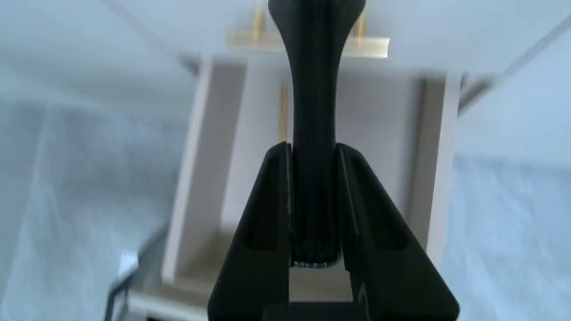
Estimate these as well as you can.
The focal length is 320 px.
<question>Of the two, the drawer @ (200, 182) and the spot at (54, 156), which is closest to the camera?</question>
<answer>the drawer @ (200, 182)</answer>
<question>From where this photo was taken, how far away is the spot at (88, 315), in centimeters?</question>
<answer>approx. 104.9 centimeters</answer>
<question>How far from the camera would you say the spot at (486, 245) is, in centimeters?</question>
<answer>approx. 78.5 centimeters</answer>
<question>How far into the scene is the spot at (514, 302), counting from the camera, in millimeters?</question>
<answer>approx. 774 millimeters</answer>
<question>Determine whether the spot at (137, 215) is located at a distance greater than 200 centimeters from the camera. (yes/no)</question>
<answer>no</answer>
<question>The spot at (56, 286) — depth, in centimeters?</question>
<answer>approx. 108.2 centimeters</answer>
